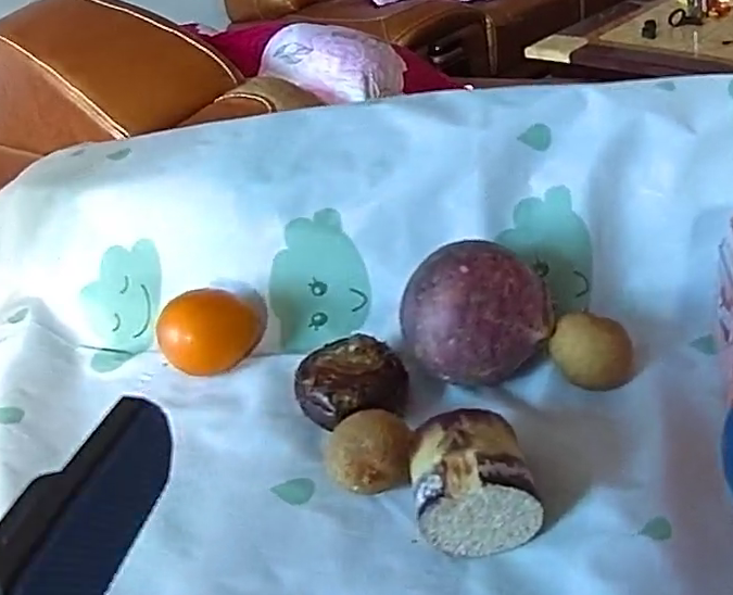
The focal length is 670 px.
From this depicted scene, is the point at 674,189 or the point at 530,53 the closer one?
the point at 674,189

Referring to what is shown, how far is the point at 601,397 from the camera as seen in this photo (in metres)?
0.213

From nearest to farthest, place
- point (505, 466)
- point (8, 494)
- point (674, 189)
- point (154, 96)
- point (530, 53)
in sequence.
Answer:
point (505, 466), point (8, 494), point (674, 189), point (154, 96), point (530, 53)

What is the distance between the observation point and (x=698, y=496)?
0.170 meters

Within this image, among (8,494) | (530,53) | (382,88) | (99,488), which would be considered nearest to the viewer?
(99,488)

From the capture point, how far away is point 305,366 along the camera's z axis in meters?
0.231

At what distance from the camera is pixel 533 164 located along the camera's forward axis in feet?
0.854

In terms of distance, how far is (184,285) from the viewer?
0.294m

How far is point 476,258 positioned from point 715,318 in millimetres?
93

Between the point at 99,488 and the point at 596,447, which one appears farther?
the point at 596,447

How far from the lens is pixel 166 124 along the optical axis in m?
1.042

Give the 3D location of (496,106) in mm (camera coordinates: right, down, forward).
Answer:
(55, -81, 272)

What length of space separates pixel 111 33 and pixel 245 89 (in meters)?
0.300

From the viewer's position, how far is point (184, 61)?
110.6 centimetres

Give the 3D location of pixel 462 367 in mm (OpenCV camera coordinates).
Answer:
(31, 23, 217)

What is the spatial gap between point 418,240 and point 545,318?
0.069m

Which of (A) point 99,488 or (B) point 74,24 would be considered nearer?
(A) point 99,488

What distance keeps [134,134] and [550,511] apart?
983mm

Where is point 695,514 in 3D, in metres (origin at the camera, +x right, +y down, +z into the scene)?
(0.090, 0.064, 0.165)

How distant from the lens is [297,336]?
276 millimetres

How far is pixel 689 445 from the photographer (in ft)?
0.609

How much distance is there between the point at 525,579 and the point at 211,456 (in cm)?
11.7

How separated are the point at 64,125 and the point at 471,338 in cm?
110.0
